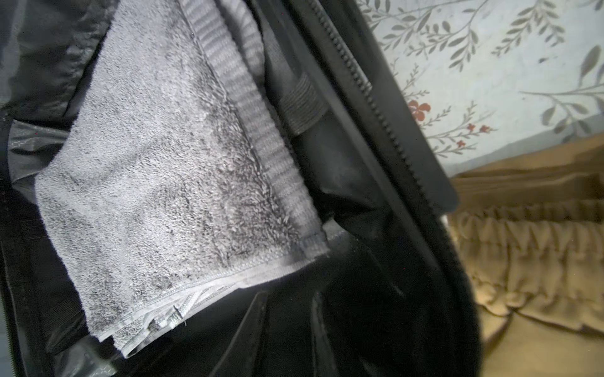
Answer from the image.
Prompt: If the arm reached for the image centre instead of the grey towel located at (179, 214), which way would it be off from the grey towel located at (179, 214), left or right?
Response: Right

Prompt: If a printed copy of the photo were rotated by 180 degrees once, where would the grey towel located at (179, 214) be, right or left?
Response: Right

